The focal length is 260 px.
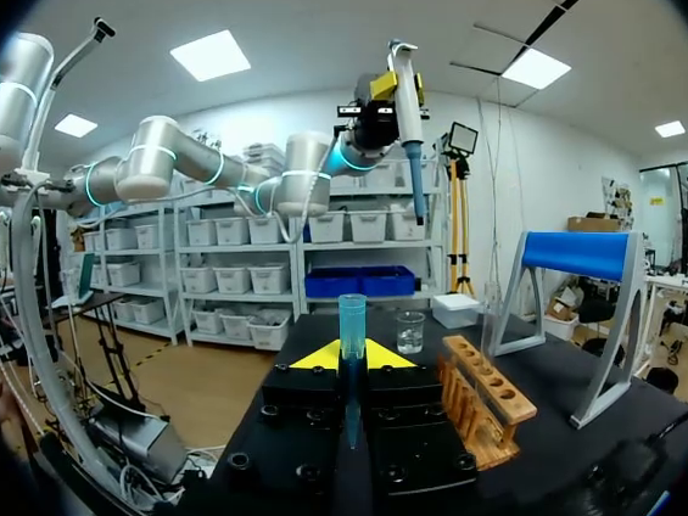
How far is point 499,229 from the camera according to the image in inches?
96.61

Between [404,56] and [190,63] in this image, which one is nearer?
[404,56]

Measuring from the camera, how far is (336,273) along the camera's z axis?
92.15 inches

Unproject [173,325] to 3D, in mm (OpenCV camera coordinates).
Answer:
(-1734, 697, 2128)

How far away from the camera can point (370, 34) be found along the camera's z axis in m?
1.474

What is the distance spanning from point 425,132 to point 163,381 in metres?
3.332

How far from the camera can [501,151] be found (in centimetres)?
238.9

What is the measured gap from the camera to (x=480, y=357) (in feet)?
1.059

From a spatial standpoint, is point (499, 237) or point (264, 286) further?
point (499, 237)

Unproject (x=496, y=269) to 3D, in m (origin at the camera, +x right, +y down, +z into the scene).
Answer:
(1.659, 0.139, 2.458)

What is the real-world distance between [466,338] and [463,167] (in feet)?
5.774

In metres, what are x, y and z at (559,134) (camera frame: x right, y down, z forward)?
(2.998, -1.706, 2.312)

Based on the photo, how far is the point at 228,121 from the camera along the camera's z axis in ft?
7.989

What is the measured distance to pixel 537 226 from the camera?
2441 mm

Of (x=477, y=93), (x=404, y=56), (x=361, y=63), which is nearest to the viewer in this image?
(x=404, y=56)

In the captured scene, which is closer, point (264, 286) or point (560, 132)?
point (264, 286)

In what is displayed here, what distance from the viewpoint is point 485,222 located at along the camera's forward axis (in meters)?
2.436

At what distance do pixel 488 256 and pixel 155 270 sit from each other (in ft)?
12.883

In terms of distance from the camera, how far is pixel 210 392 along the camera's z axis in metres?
1.423

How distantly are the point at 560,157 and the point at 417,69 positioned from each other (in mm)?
2321

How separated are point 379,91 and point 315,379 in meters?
0.283

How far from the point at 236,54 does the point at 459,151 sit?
6.716ft

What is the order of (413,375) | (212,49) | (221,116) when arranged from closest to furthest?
(413,375)
(212,49)
(221,116)
